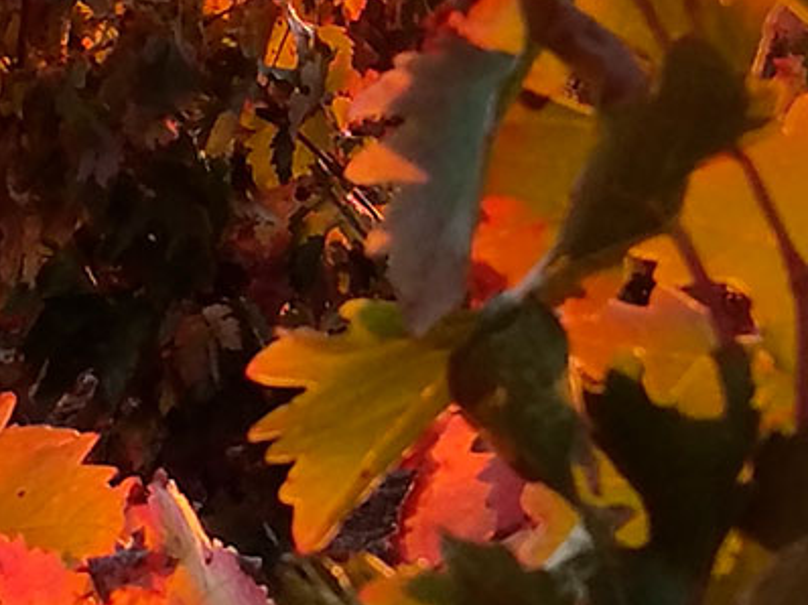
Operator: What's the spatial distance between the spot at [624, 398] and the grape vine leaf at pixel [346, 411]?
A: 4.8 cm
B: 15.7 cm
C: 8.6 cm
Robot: C
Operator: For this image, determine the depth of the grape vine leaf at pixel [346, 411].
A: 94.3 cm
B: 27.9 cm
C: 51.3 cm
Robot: A
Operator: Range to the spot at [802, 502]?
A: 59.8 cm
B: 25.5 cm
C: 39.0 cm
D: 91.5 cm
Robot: D
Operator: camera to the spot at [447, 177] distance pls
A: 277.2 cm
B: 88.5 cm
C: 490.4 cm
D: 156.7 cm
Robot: B
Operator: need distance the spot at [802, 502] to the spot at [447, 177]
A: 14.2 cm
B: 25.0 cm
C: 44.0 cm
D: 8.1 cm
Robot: A
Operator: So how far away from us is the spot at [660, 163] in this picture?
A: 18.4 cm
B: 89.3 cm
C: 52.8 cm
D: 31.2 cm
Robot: B
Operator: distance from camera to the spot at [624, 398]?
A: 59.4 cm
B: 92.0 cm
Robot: B
